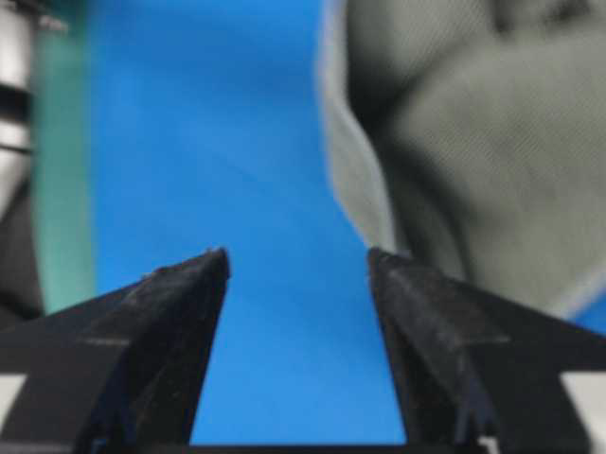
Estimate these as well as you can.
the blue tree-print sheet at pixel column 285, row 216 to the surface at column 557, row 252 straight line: No blue tree-print sheet visible.
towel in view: Y.
